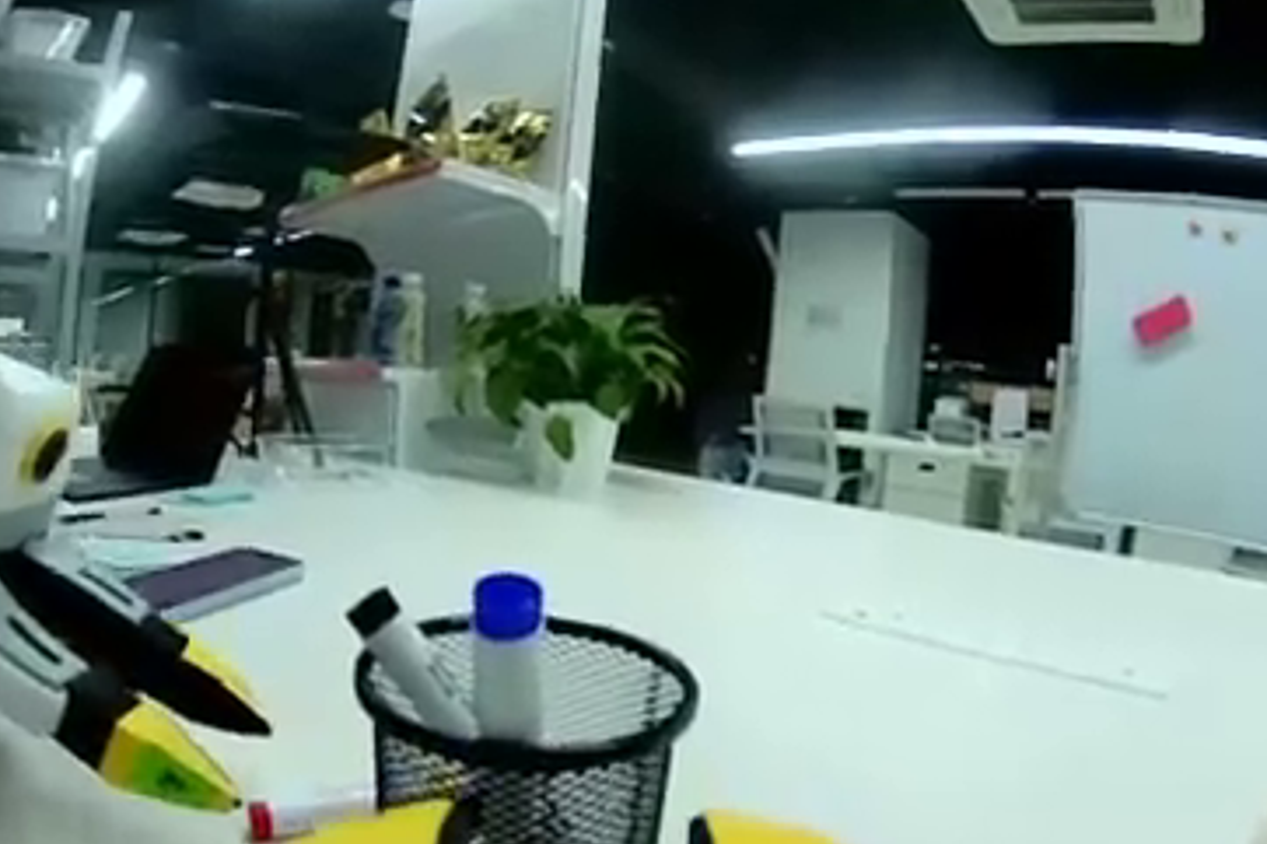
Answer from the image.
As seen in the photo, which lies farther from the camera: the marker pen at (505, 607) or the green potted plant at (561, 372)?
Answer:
the green potted plant
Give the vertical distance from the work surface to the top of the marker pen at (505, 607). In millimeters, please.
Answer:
138 mm
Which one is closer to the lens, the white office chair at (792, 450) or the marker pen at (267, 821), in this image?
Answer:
the marker pen
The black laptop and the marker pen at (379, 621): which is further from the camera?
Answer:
the black laptop
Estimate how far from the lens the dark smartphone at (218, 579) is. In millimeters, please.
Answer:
489 mm
